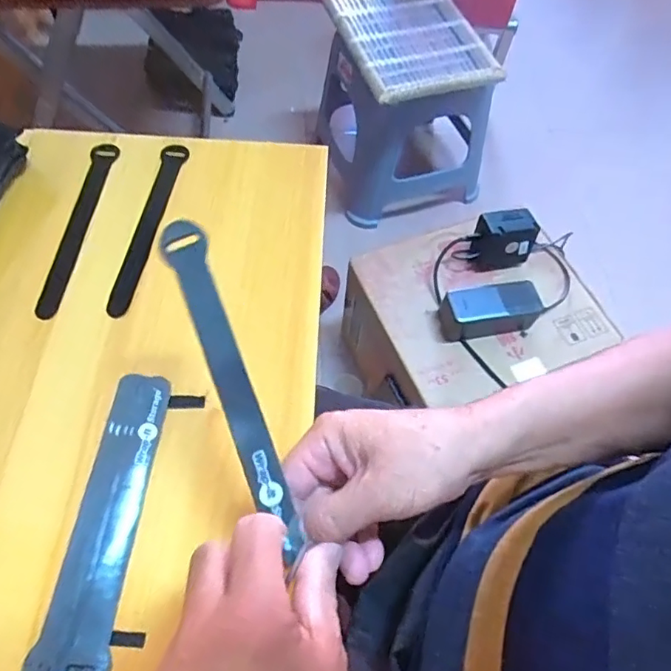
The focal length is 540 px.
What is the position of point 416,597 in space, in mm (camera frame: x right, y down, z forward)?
(60, 194, 399)

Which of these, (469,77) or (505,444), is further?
(469,77)

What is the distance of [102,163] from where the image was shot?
20.63 inches

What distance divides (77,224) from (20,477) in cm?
22.9

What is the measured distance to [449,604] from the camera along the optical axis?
0.386 m

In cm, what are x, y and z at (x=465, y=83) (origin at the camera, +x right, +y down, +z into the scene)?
(21.2, -41.3, 88.4)

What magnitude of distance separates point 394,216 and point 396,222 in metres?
0.023

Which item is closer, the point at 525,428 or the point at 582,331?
the point at 525,428

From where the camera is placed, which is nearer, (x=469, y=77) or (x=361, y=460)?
(x=361, y=460)

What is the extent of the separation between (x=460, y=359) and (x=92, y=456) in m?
0.491

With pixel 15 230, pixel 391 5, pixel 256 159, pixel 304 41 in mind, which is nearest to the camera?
pixel 15 230

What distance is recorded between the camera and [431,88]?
88.5cm

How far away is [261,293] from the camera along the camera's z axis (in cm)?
47.4

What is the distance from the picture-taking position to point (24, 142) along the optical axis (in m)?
0.526

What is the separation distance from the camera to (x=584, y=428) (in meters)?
0.322

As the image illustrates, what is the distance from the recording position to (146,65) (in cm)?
118.5

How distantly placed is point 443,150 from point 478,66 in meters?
0.385

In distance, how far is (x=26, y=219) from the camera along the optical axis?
487mm

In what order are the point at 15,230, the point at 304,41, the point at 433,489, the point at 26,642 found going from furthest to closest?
the point at 304,41 > the point at 15,230 > the point at 26,642 > the point at 433,489

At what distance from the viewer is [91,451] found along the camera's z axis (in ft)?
1.275

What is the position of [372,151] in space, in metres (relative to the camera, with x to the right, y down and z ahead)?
(0.073, -0.365, 1.074)

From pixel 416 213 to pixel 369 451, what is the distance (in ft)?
3.174

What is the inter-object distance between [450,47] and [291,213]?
1.984 feet
